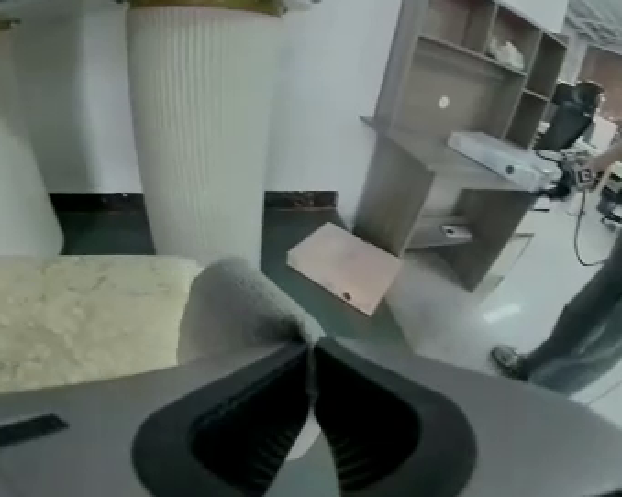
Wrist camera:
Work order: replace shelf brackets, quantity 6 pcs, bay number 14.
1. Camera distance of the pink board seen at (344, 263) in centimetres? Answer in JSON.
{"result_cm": 95.2}
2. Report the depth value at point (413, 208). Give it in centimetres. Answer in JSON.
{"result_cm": 91.1}
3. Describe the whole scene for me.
A black gripper is in the foreground, holding or touching a grey cloth-like item next to a pale, mottled surface. Behind it are ribbed white columns, a flat pinkish box on the floor and a wooden shelf unit. On the right, someone's arm and leg are partly in view near a white device, with an office chair further back.
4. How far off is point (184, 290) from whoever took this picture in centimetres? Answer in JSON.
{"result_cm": 29.9}
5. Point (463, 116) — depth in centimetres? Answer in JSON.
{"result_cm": 115.6}
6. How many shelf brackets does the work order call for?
The work order calls for 6 pcs.
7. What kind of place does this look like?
It looks like an indoor office or lab space with a dark green floor area in front and a pale, shiny floor on the right.
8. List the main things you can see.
Black gripper, grey cloth-like item, ribbed white columns, pinkish box, shelf unit, white device, part of a person, office chair
